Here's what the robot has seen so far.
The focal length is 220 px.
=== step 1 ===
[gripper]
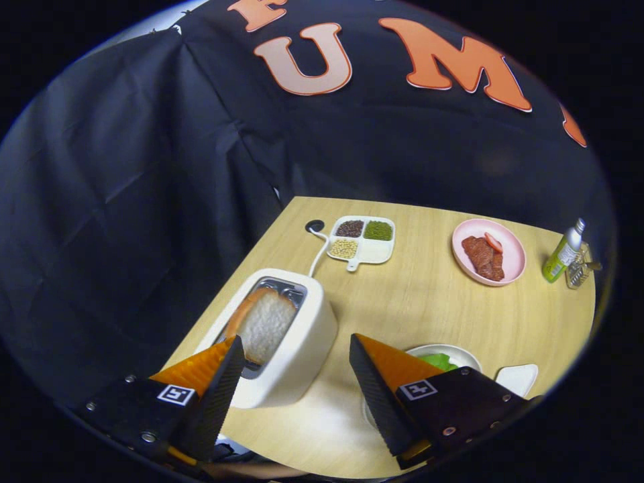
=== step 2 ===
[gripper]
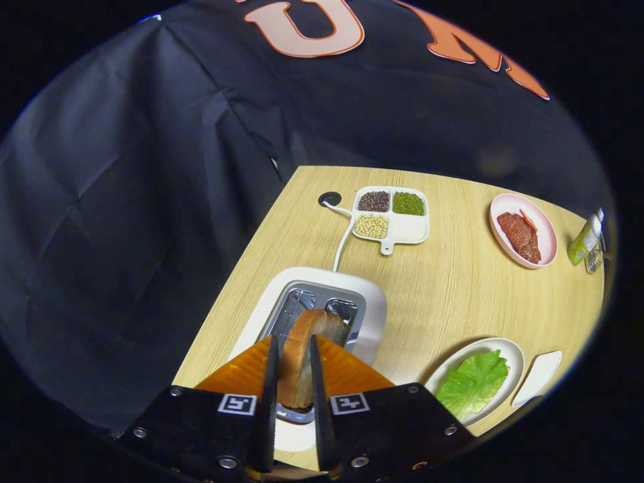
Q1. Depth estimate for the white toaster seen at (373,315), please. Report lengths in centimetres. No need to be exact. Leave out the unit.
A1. 17

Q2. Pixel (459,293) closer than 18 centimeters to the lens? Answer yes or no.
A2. No

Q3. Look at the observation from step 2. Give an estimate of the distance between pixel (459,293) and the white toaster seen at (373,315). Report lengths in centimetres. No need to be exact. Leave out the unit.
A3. 24

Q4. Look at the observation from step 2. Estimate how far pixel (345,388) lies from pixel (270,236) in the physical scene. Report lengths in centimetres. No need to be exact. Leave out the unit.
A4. 44

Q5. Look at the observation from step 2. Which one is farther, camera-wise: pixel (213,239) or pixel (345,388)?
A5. pixel (213,239)

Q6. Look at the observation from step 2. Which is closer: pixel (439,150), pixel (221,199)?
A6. pixel (439,150)

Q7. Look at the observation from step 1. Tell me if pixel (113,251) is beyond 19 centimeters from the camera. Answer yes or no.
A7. Yes

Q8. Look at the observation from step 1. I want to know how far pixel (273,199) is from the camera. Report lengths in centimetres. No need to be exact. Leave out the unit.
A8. 97

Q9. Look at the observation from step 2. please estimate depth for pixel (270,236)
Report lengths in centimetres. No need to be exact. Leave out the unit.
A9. 49

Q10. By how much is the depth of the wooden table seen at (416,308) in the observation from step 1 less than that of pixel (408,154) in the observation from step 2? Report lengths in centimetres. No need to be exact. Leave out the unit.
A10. 20

